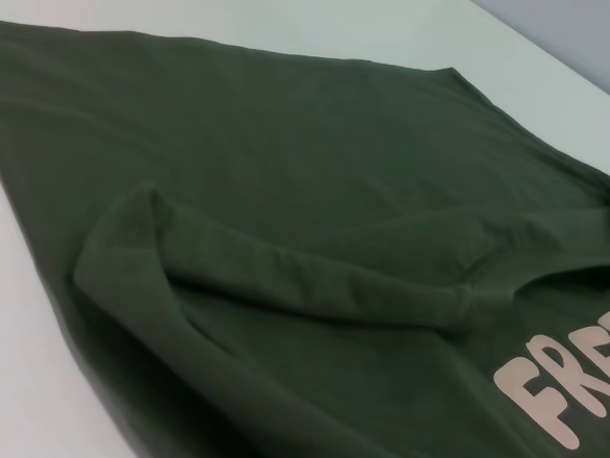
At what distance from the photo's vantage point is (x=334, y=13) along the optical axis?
751 mm

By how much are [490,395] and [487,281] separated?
0.308ft

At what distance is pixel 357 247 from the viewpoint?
0.35m

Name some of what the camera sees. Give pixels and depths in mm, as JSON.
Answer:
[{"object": "shirt", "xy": [284, 185], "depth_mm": 385}]

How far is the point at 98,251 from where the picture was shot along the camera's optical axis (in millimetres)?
273

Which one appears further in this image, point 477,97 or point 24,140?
point 477,97

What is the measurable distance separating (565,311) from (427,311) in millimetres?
110

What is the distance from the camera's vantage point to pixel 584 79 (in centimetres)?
96.3

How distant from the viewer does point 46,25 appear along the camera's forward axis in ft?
1.45

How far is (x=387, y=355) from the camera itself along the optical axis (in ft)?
0.97

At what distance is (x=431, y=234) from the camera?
1.282 ft

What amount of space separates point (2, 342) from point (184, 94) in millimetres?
250

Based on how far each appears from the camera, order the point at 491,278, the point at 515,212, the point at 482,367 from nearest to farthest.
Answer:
the point at 482,367 < the point at 491,278 < the point at 515,212

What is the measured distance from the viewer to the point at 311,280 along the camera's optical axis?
31.2cm

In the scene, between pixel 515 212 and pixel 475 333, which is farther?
pixel 515 212

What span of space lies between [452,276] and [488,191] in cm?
14.4

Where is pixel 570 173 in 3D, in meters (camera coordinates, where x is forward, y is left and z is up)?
(0.586, -0.242, 0.051)

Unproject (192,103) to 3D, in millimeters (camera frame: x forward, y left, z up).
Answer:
(429, 76, 85)
